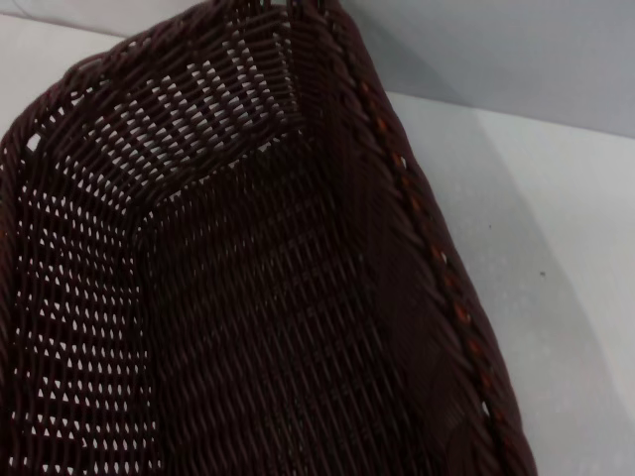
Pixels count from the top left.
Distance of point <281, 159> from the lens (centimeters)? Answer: 39 centimeters
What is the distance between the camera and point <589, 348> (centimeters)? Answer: 27 centimeters
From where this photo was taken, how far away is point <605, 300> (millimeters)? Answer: 276 millimeters
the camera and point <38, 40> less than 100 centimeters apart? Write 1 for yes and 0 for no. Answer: 1
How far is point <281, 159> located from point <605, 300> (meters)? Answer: 0.21 meters
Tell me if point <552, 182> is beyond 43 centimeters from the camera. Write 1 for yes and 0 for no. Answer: 0
